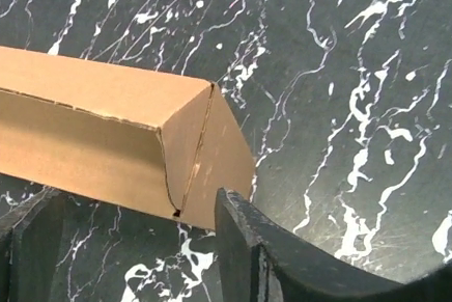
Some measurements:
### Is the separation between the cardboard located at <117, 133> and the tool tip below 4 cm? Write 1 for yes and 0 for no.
0

